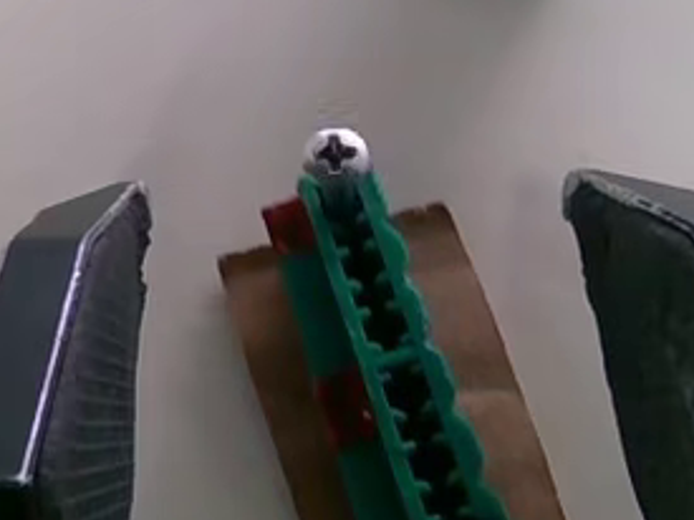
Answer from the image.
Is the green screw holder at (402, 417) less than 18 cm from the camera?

yes

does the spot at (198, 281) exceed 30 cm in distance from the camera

no

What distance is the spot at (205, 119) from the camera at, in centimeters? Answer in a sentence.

Seen from the camera, the spot at (205, 119) lies at a depth of 11.9 cm.

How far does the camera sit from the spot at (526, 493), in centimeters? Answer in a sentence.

Seen from the camera, the spot at (526, 493) lies at a depth of 9.7 cm.

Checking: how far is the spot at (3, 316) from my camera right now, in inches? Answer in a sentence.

From where the picture was taken, the spot at (3, 316) is about 2.9 in away.

